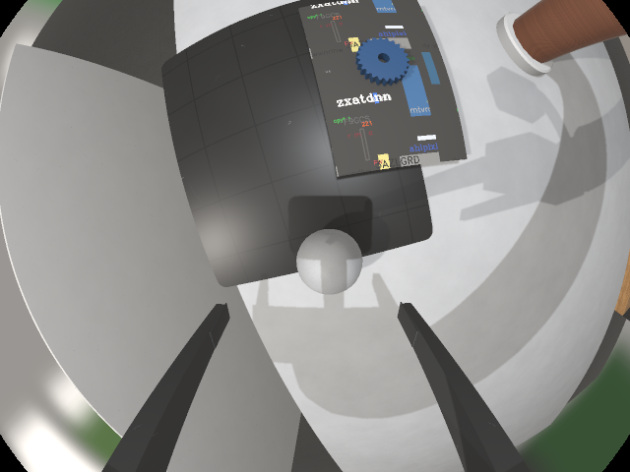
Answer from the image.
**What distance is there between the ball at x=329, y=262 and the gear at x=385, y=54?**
about 7.1 in

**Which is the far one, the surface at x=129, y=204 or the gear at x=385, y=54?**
the surface at x=129, y=204

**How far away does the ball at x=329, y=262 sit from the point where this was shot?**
about 6.7 in

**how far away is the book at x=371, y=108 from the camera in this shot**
about 6.7 in

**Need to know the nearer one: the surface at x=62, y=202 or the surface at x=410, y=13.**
the surface at x=410, y=13

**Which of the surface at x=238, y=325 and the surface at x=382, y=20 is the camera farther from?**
the surface at x=238, y=325

